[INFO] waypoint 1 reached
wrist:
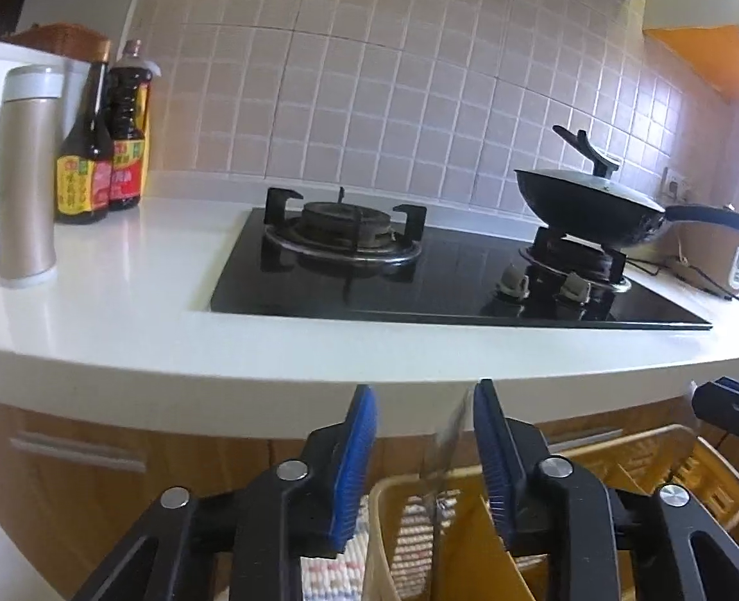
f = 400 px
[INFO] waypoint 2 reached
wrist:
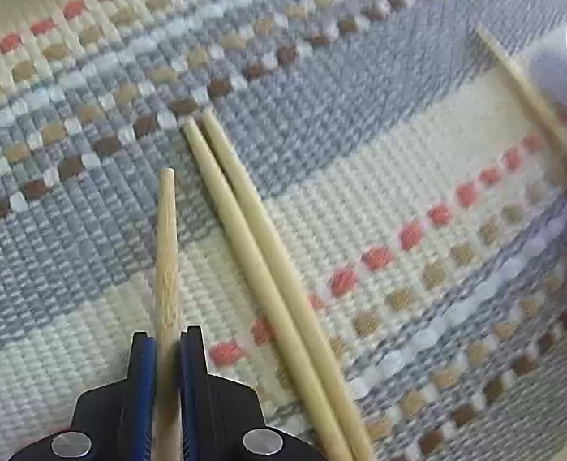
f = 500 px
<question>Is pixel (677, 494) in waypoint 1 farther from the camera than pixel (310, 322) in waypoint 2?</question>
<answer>No.</answer>
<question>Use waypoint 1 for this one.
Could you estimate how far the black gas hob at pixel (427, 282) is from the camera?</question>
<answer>Around 0.445 metres.</answer>
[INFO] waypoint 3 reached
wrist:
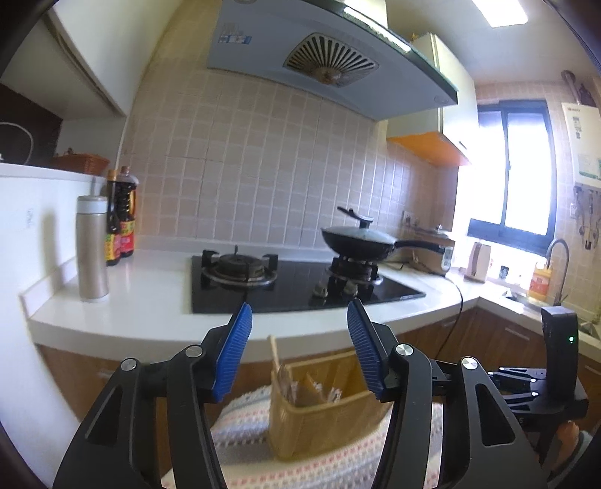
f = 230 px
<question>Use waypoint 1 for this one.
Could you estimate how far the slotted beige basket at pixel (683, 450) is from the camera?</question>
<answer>Around 0.160 metres.</answer>
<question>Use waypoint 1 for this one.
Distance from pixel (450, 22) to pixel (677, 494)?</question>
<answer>Around 0.897 metres.</answer>
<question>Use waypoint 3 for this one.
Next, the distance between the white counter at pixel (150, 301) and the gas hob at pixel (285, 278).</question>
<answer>Around 0.401 metres.</answer>
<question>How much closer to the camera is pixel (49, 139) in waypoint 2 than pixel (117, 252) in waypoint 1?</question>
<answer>0.257 metres.</answer>
